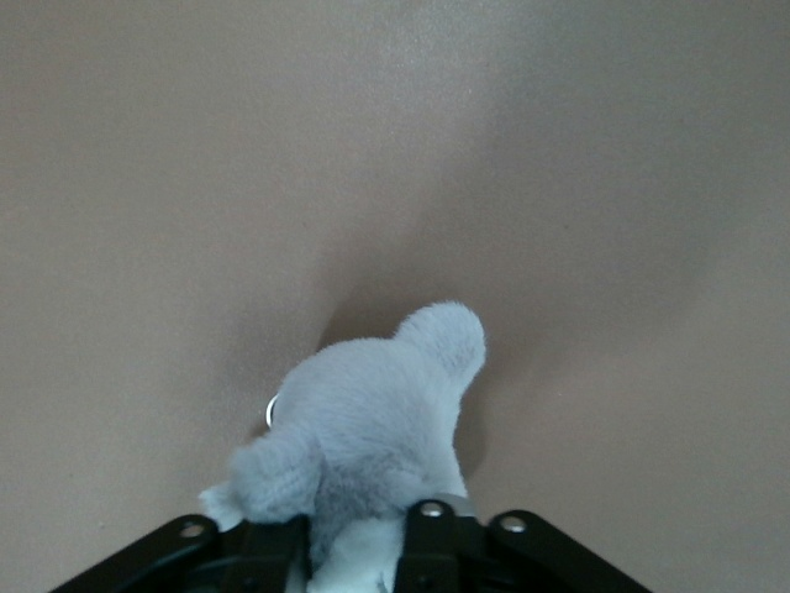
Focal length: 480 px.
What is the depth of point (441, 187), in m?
0.167
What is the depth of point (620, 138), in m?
0.162
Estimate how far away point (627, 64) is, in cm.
15.7
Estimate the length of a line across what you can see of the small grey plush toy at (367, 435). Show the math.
Real size ≈ 5.6 cm
Opposite edges: (286, 376), (448, 493)
Size in the image = sqrt((448 - 286)^2 + (493 - 376)^2) = 200 px
